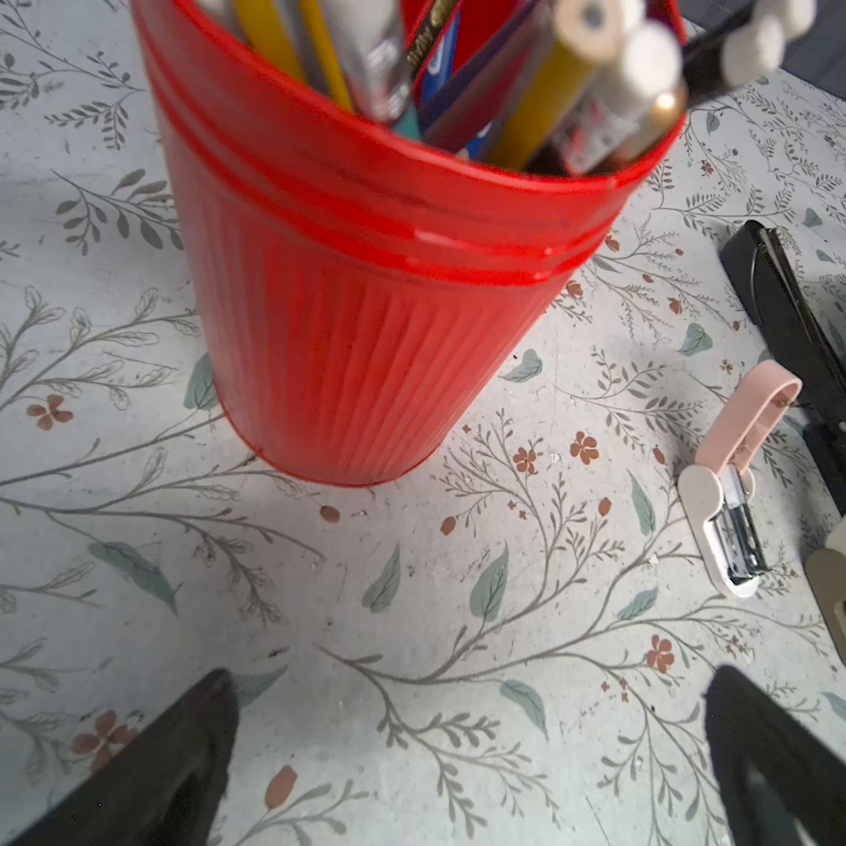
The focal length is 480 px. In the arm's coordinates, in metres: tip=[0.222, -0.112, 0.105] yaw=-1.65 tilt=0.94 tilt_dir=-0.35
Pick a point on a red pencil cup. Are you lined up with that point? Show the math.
Red pencil cup: pixel (382, 259)
Going straight down, the gripper lands at: (377, 677)
Offset right in the picture ≈ -0.029 m
Offset up in the picture ≈ 0.060 m
Picture right, in the arm's axes = (cos(yaw), sin(yaw)) = (cos(-1.65), sin(-1.65)) = (-0.079, -0.997)
Picture up, in the arm's axes = (-sin(yaw), cos(yaw)) = (0.997, -0.079)
Move = offset right · picture right + offset up · picture up = -0.029 · (-0.079, -0.997) + 0.060 · (0.997, -0.079) = (0.062, 0.024) m
New position = tip + move = (0.222, -0.112) + (0.062, 0.024) = (0.284, -0.088) m
Distance to move = √(0.062² + 0.024²) = 0.066 m
Lined up (within 0.02 m)? 0.066 ≥ 0.02, so no
